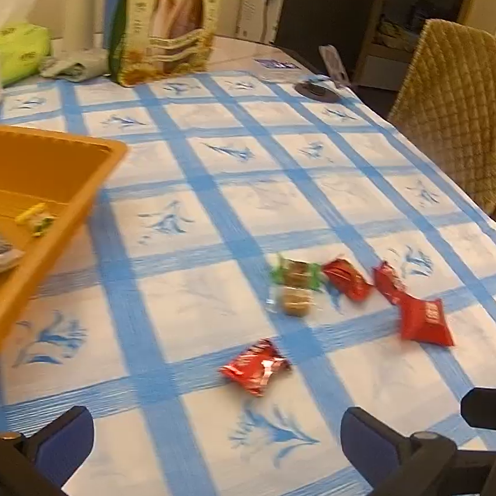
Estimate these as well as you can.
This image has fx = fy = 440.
> Which way should the wrist camera pan, right or left, to bring the larger red packet at pixel 424,317 to the middle of the image?
right
> If the green-wrapped candy at pixel 296,275 and the tissue pack were slid sideways until both sat on one line of sight from the camera, which would block the view of the other, the tissue pack or the green-wrapped candy at pixel 296,275?
the green-wrapped candy
> Should the photographer's focus distance for the small red packet at pixel 256,366 be set farther or nearer compared with that for the tissue pack?
nearer
> From the camera's view, which side of the small red packet at pixel 256,366 should you push, right or left, to slide it toward the tissue pack?
right
> Trimming the image upward from its lower edge, which of the green-wrapped candy at pixel 296,275 or the tissue pack is the last to be trimmed off?
the tissue pack
> To slide the red candy at pixel 345,279 to the nearest side edge of the photo, which way should it move, left or right?
right
